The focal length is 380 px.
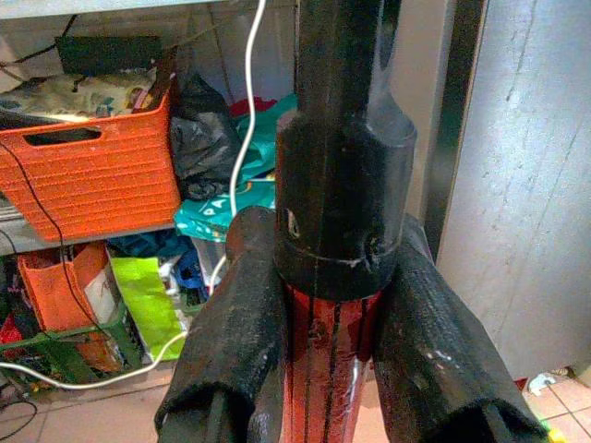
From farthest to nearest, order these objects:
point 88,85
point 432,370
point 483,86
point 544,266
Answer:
point 88,85, point 544,266, point 483,86, point 432,370

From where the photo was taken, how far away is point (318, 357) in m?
0.078

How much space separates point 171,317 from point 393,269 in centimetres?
86.1

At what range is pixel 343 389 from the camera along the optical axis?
8.6cm

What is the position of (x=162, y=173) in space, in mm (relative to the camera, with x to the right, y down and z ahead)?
(-221, -81, 623)

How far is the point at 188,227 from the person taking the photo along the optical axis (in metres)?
0.657

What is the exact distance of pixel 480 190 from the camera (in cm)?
48.5

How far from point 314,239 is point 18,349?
0.986m

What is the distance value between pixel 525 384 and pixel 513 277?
41.9cm

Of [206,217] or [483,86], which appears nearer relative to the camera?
[483,86]

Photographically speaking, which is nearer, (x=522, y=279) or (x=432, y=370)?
(x=432, y=370)

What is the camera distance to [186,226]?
657 mm

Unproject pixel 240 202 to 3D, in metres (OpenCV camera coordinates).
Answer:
(-0.100, -0.036, 0.673)

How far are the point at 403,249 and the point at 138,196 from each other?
63.5 centimetres

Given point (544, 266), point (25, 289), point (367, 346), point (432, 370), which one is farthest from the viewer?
point (25, 289)

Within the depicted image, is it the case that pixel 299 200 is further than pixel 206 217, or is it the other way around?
pixel 206 217

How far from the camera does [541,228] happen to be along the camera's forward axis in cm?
54.7

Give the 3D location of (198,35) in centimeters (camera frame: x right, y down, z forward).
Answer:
(-23.0, -43.9, 87.7)

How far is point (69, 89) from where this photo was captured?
2.253ft

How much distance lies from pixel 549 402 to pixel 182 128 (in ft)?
3.129

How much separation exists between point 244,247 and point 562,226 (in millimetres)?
625

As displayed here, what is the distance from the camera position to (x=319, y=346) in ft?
0.248

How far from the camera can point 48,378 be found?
836mm
